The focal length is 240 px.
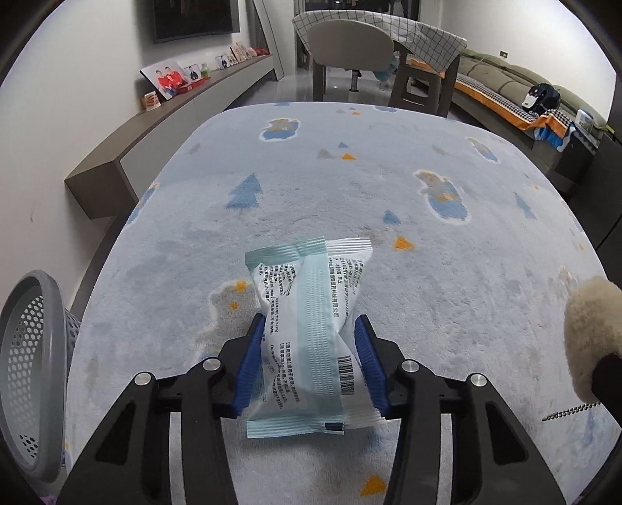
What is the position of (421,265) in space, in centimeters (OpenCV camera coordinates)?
(8.5, 0.4, 17.0)

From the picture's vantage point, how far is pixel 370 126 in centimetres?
32.1

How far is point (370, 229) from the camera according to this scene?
190 millimetres

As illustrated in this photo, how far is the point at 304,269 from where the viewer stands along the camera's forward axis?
121 mm

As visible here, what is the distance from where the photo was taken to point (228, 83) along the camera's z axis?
3.539ft

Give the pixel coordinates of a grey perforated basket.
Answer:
(27, 373)

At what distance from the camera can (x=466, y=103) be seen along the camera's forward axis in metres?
1.486

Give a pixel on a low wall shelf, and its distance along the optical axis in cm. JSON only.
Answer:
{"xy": [155, 128], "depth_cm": 58.1}

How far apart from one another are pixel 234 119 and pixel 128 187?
43.9 cm

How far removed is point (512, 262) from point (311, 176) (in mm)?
222

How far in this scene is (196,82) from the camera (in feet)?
2.880

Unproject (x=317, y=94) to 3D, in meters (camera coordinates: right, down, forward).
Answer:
(0.029, -0.882, 1.049)

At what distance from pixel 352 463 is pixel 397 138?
36.7 cm

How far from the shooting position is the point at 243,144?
0.929 feet

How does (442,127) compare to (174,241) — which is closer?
(174,241)

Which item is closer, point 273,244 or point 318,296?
point 318,296

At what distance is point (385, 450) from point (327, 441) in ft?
0.112

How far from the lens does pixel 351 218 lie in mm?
198

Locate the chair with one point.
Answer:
(350,51)

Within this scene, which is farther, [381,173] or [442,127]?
[442,127]
